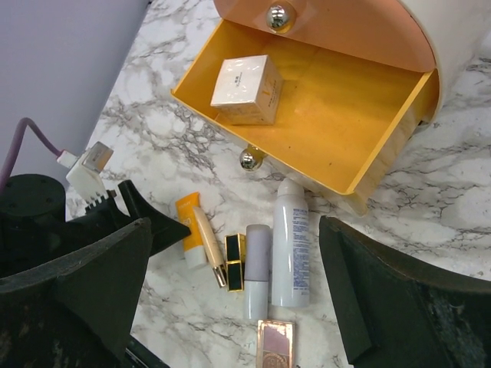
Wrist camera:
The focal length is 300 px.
[request] how far forward must the claw go to be level with the orange drawer located at (x=337, y=130)
(1) 29.8 centimeters
(2) 15.4 centimeters
[reply] (2) 15.4 centimeters
[request] how far forward must the claw go to be level with the small white square compact located at (x=245, y=88)
(1) 37.1 centimeters
(2) 19.3 centimeters
(3) 10.0 centimeters
(4) 71.4 centimeters
[reply] (2) 19.3 centimeters
[request] With respect to the gripper, is the orange drawer located at (x=337, y=130) located on the left or on the right?
(1) right
(2) left
[reply] (1) right
[request] I need to line up with the small white square compact located at (x=245, y=88). How far sideways?
[reply] 0.5 centimeters to the right
